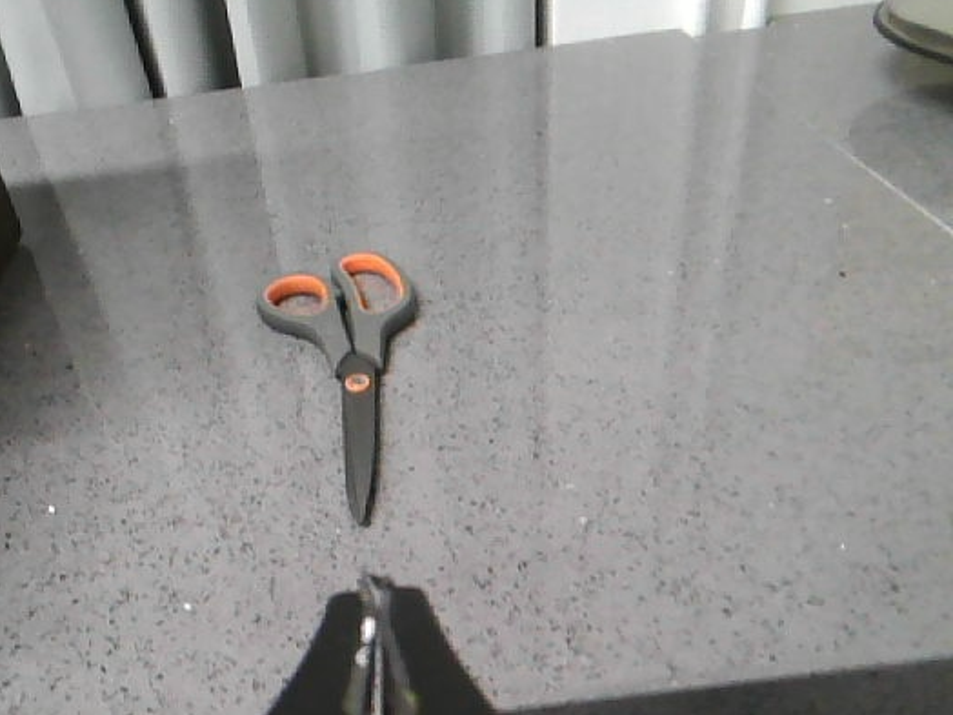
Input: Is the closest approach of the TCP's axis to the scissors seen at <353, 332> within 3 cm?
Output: No
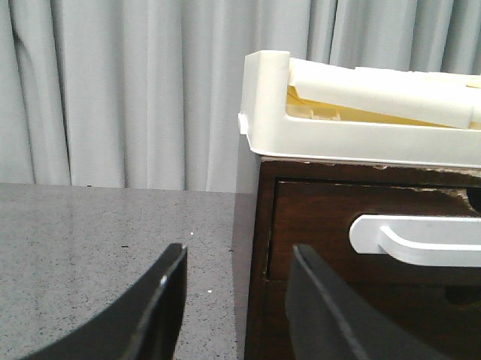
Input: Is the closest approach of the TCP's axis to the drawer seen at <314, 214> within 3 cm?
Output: No
